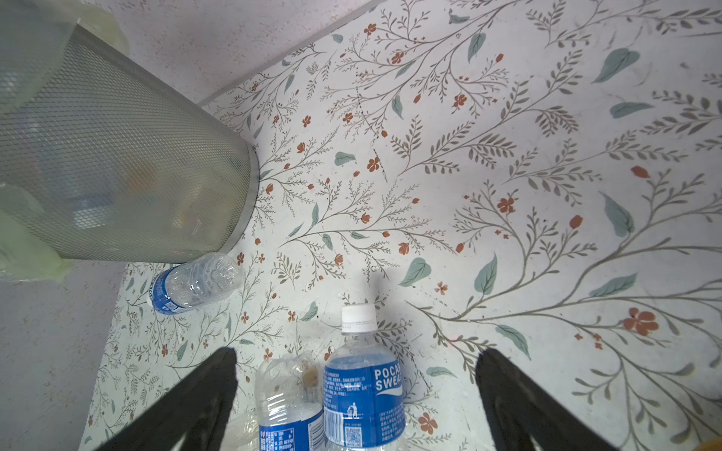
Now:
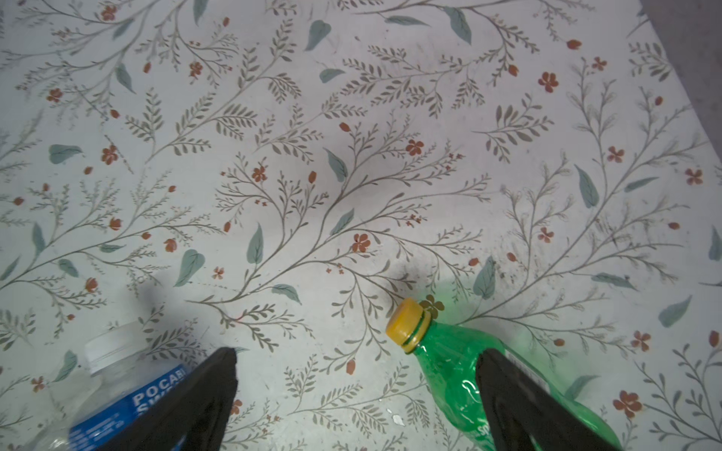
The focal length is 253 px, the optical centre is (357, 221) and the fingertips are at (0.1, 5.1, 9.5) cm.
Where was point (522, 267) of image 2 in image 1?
out of view
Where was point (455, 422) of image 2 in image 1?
out of view
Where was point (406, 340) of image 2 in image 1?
out of view
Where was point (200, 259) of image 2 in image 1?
[427, 269]
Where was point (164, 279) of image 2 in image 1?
[391, 275]
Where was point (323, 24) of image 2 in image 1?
[629, 52]
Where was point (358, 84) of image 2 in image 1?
[675, 122]
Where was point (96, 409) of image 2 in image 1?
[347, 364]
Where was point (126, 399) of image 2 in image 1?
[370, 369]
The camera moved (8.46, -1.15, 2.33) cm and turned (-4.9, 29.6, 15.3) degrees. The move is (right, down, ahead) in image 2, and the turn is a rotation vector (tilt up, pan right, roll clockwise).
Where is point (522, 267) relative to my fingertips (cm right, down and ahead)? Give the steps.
Match in image 1: out of view, so can't triangulate
Depth by eye ≈ 21.0 cm
Right of the camera ≈ 13.7 cm
Down from the camera ≈ 3.6 cm
Offset = (right, down, depth) − fingertips = (13.7, 3.6, 21.0) − (0.1, 5.1, 9.5) = (13.6, -1.5, 11.5) cm
If I closed now, would that point be between the fingertips? no
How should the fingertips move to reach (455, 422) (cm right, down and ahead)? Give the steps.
Match in image 1: out of view, so can't triangulate
Depth by eye ≈ 16.0 cm
Right of the camera ≈ 6.2 cm
Down from the camera ≈ 11.9 cm
Offset = (right, down, depth) − fingertips = (6.2, 11.9, 16.0) − (0.1, 5.1, 9.5) = (6.1, 6.8, 6.5) cm
If I closed now, would that point be between the fingertips? no
